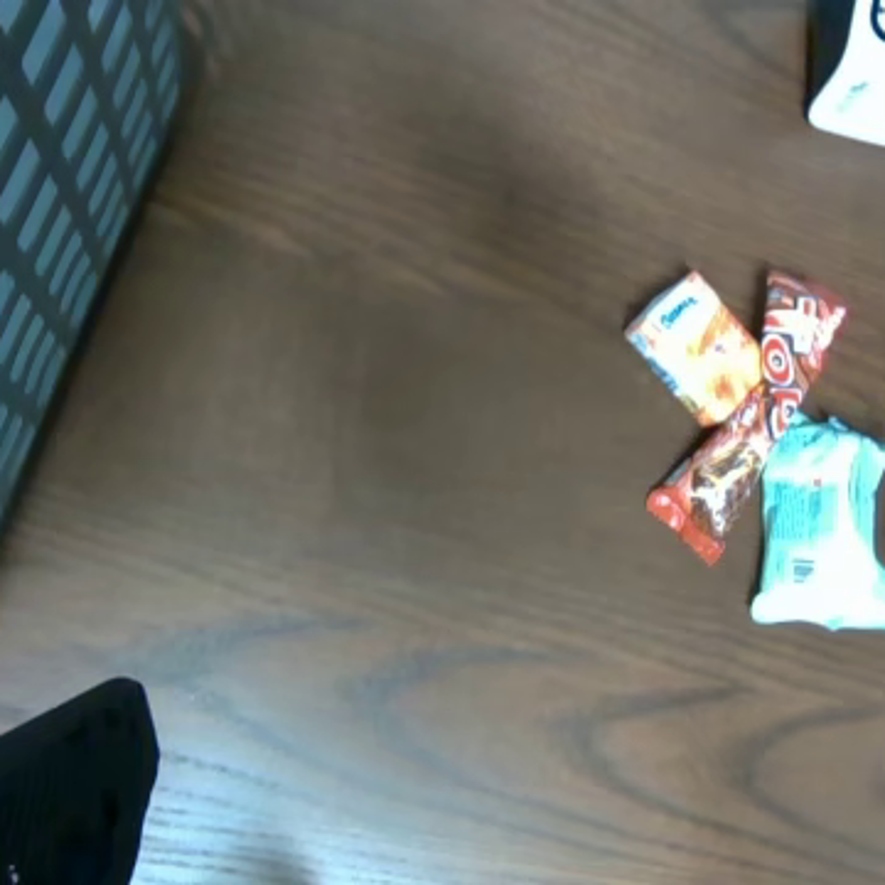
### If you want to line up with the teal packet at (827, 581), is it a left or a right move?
right

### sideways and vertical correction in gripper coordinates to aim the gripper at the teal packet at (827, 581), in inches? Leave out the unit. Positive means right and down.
(6.3, 7.3)

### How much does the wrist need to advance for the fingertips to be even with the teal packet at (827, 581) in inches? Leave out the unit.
11.2

